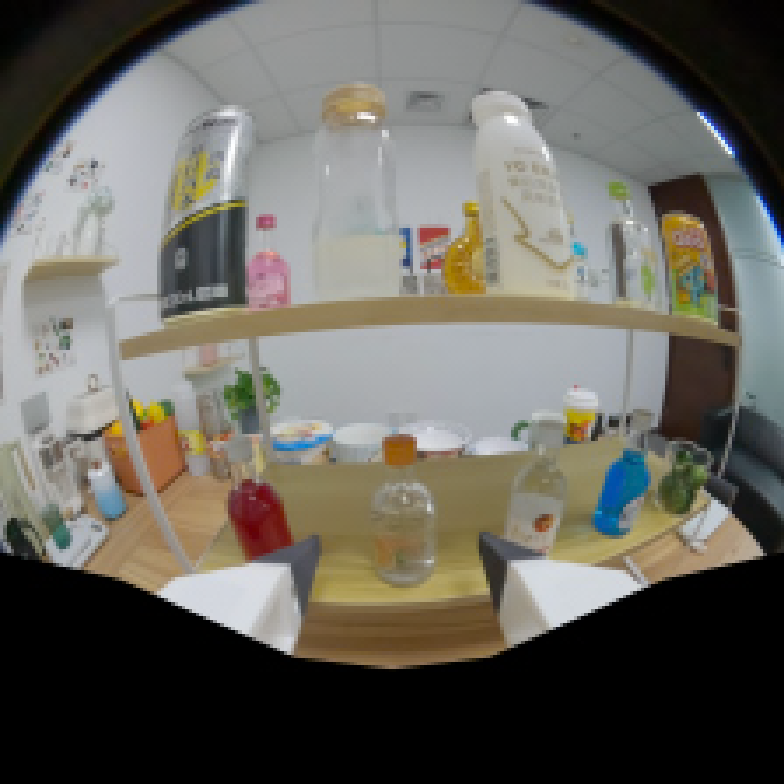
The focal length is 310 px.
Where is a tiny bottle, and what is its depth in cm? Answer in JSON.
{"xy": [404, 509], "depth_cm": 15.6}
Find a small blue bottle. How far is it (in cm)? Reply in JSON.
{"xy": [628, 481], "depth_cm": 16.5}
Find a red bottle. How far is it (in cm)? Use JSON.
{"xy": [257, 512], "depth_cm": 16.3}
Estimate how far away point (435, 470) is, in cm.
32.0
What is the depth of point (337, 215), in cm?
12.2
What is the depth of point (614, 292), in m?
0.154
